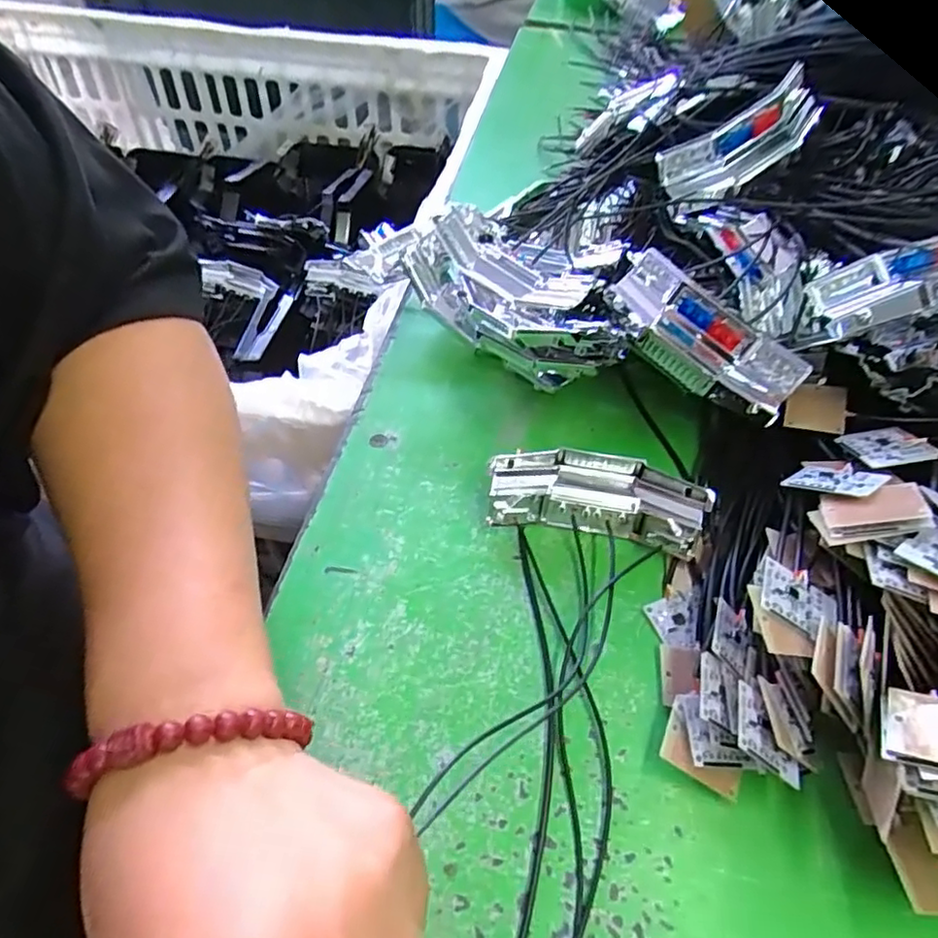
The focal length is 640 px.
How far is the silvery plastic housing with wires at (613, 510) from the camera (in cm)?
30.1
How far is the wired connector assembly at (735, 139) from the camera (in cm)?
32.9
